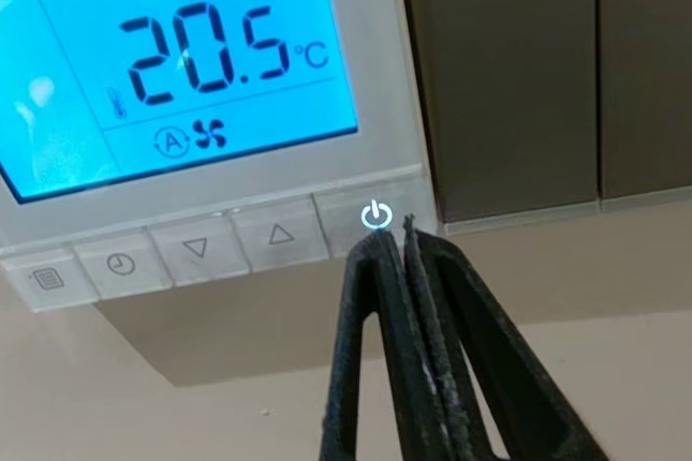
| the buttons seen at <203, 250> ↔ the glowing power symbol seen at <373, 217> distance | 3 cm. |
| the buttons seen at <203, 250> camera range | 13 cm. |
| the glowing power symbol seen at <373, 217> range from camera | 13 cm. |
